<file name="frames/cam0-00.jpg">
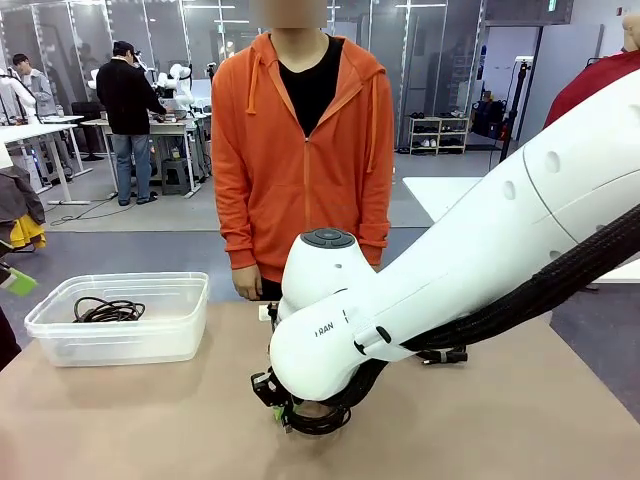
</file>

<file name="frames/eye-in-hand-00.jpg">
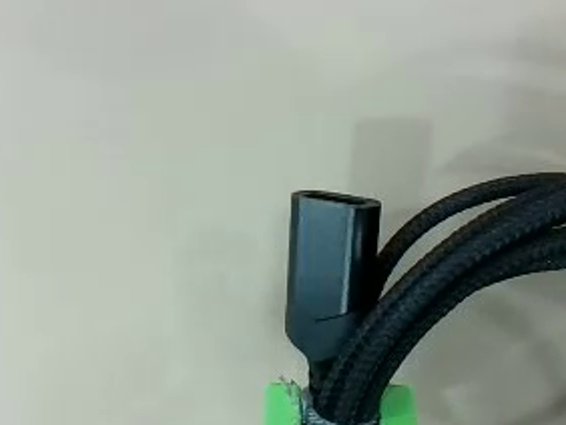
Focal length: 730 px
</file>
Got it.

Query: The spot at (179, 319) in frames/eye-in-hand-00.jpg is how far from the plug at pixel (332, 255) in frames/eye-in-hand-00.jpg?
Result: 7.0 centimetres
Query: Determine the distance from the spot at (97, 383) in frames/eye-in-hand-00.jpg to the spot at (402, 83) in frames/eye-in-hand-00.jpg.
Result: 11.7 centimetres
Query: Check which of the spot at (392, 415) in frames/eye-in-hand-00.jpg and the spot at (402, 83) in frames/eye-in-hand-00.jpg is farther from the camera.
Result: the spot at (402, 83) in frames/eye-in-hand-00.jpg
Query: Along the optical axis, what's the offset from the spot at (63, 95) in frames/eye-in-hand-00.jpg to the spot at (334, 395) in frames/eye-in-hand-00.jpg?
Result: -5.2 centimetres
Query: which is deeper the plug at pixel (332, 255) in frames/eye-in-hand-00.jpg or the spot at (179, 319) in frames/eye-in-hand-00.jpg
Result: the spot at (179, 319) in frames/eye-in-hand-00.jpg
